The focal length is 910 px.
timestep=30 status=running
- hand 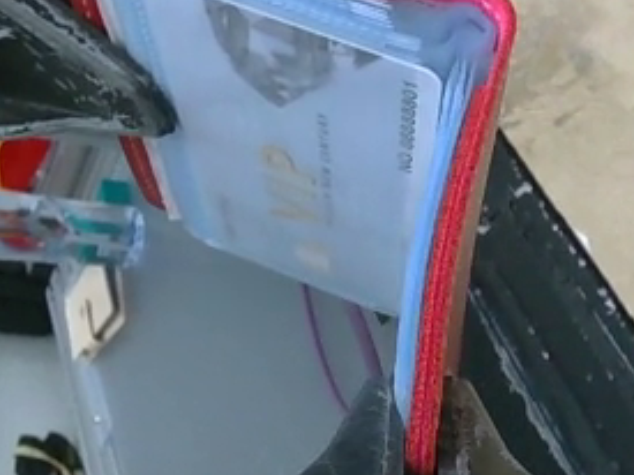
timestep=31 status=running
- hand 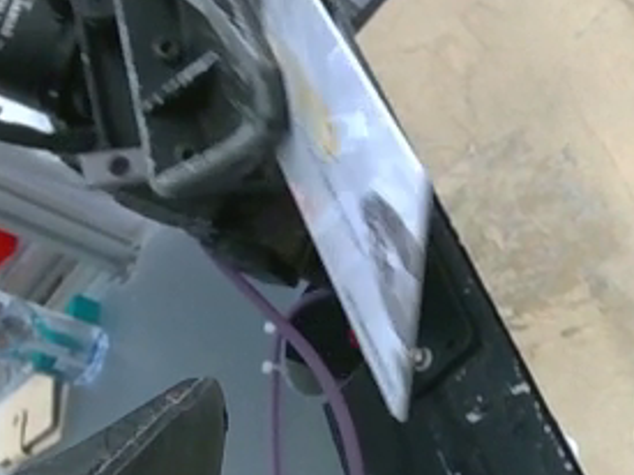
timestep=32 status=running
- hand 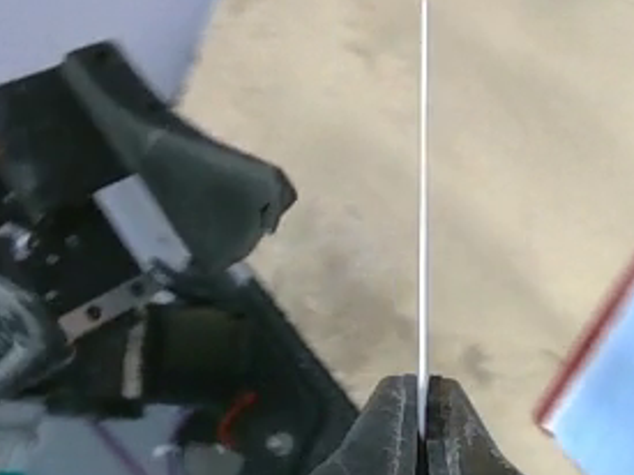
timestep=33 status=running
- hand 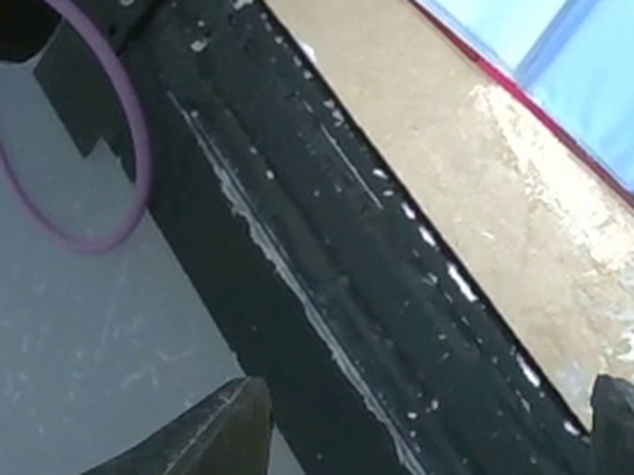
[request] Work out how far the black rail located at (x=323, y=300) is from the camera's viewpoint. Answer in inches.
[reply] ~15.0 inches.
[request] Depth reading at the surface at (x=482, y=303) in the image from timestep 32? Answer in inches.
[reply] ~16.7 inches.
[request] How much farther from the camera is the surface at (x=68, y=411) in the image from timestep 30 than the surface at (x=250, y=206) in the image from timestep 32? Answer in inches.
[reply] 102.4 inches.
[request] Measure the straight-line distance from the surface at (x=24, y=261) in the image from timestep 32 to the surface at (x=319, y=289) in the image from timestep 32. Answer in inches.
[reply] ~9.0 inches.
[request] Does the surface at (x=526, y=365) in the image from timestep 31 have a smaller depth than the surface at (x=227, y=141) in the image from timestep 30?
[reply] No.
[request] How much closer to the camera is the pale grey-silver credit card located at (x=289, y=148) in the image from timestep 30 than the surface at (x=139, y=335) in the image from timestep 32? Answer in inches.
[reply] 13.0 inches.
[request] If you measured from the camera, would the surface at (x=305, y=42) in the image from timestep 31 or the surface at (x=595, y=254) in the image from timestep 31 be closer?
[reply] The surface at (x=305, y=42) in the image from timestep 31.
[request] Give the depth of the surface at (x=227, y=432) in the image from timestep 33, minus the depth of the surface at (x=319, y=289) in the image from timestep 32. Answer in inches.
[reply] -16.4 inches.
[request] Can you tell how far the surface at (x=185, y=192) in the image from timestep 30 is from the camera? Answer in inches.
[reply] ~8.3 inches.
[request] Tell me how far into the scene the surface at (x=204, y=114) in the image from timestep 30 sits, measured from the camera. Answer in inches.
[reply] ~7.2 inches.
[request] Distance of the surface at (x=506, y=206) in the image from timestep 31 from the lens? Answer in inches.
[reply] ~20.2 inches.
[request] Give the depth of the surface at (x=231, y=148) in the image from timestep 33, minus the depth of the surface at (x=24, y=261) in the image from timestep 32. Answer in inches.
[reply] 3.1 inches.
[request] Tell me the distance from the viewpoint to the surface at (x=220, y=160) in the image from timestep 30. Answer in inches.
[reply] ~7.6 inches.
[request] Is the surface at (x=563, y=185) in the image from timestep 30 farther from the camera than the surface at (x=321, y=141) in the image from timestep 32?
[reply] No.
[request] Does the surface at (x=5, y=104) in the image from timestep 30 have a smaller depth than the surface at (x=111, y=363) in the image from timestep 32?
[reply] Yes.
